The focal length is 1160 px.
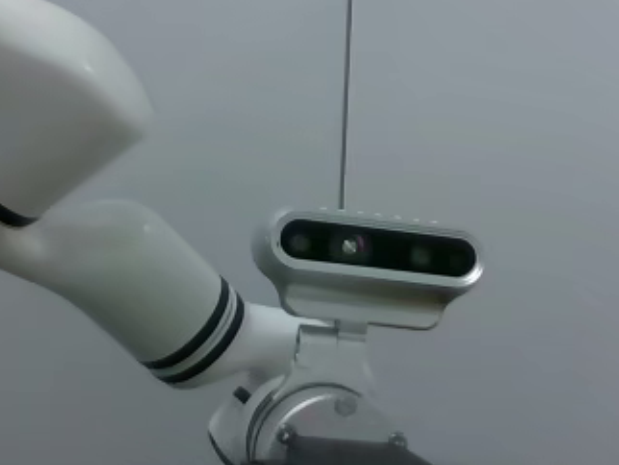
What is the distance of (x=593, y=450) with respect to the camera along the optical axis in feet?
2.749

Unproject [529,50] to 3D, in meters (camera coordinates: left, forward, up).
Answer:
(-0.154, 0.815, 0.127)

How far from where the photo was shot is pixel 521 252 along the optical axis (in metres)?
0.827

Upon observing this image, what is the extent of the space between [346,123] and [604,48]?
0.614 feet

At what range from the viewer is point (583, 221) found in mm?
826

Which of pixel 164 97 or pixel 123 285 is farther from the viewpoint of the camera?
pixel 164 97

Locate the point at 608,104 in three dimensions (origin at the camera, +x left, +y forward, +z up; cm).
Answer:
(-21.0, 81.9, 9.0)

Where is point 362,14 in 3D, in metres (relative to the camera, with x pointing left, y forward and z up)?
(-0.037, 0.812, 0.151)

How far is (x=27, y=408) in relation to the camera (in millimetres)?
810

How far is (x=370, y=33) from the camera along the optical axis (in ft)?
2.669

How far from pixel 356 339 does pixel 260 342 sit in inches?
1.90

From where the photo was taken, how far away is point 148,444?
81.6 centimetres

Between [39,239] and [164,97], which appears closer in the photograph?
[39,239]

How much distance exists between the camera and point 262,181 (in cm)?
82.3

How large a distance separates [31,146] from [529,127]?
0.463 metres

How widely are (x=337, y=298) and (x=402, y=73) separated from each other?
0.982 feet

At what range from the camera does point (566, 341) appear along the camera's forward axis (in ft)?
2.730

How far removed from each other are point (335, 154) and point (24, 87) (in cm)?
41.2

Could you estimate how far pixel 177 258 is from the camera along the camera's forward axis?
52.7cm

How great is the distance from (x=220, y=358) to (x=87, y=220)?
0.311 feet
